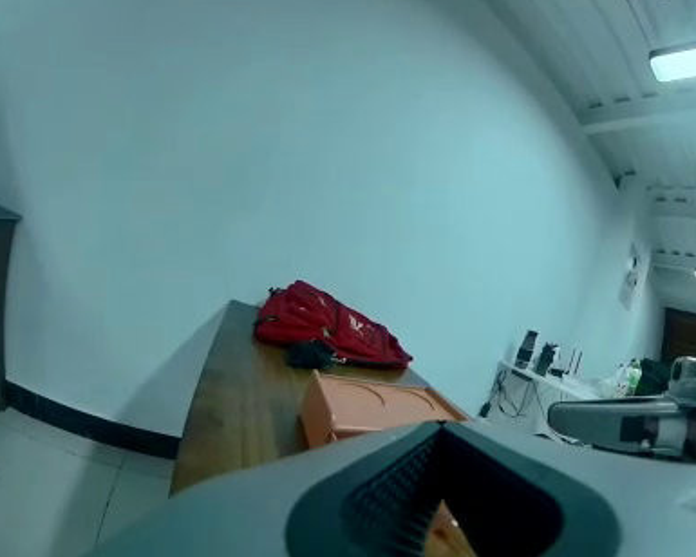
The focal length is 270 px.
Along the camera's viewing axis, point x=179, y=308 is 0.98 m out.
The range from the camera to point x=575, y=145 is 1.57 m.
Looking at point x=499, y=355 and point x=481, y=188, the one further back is point x=499, y=355.
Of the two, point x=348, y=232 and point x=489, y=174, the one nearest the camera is point x=348, y=232.
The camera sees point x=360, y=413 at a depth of 0.36 m.
